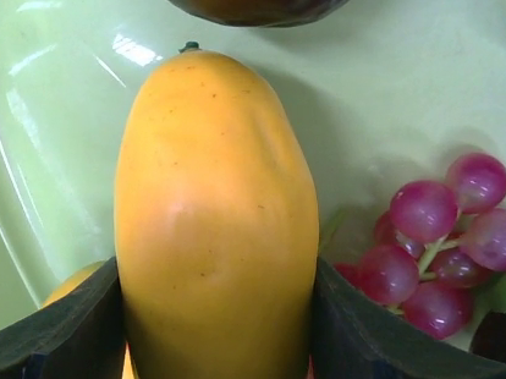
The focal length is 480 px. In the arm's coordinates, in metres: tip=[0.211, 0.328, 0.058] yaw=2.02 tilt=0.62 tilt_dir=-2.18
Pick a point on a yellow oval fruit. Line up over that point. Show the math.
Yellow oval fruit: pixel (214, 276)
Where the gripper would land: (222, 269)
Gap right in the picture ≈ 0.014 m
Gap up in the picture ≈ 0.019 m
Picture right, in the arm's axes = (cos(yaw), sin(yaw)) = (cos(2.02), sin(2.02)) = (-0.434, 0.901)
Picture up, in the arm's axes = (-sin(yaw), cos(yaw)) = (-0.901, -0.434)
Move = gap right × picture right + gap up × picture up = 0.014 × (-0.434, 0.901) + 0.019 × (-0.901, -0.434) = (-0.023, 0.004) m
New position = tip + move = (0.211, 0.328) + (-0.023, 0.004) = (0.188, 0.332) m
Distance to move = √((-0.023)² + 0.004²) = 0.023 m
Lined up before moving (within 0.02 m)? 0.023 ≥ 0.02, so no
